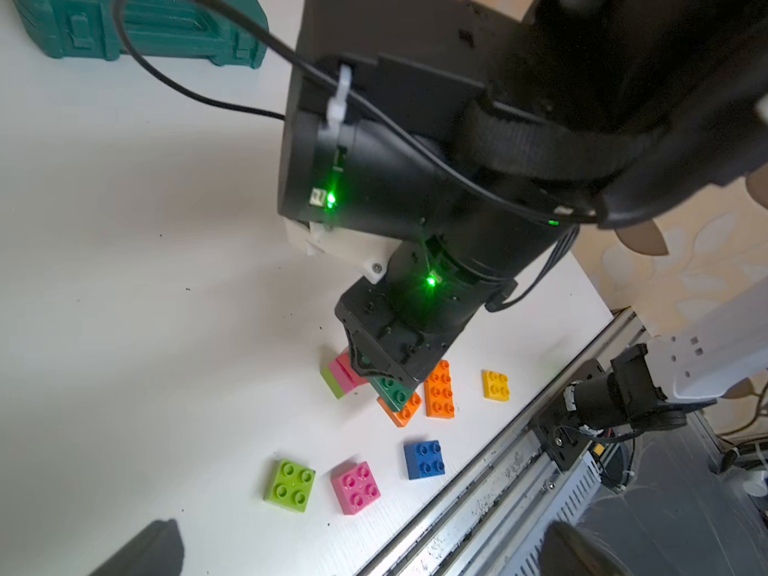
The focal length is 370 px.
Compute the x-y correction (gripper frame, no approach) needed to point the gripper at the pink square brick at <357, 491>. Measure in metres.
left by 0.001, down by 0.175
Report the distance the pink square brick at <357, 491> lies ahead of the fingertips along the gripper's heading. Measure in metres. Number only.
0.166
